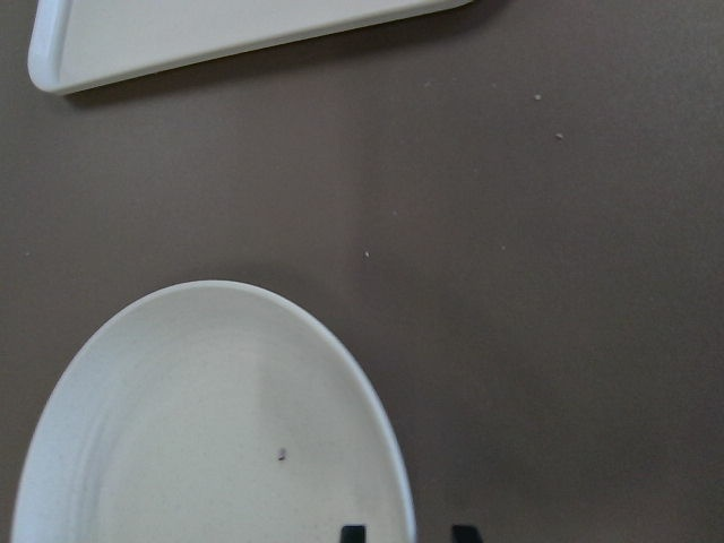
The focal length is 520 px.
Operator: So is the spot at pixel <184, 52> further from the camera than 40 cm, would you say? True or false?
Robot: False
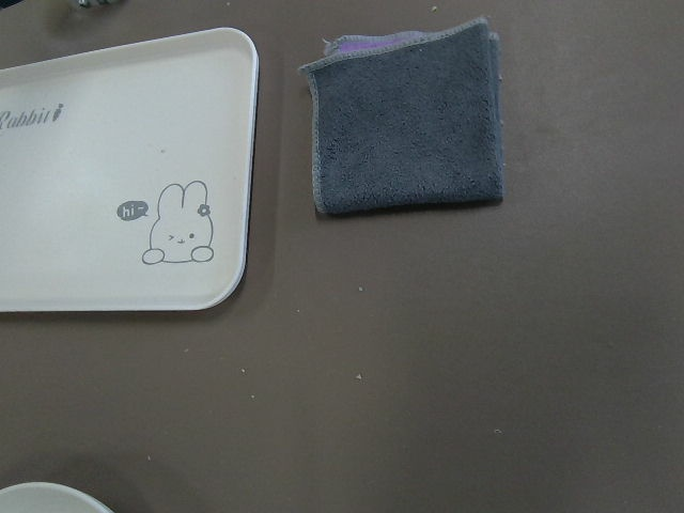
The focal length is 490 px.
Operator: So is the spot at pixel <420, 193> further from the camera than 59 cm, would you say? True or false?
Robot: False
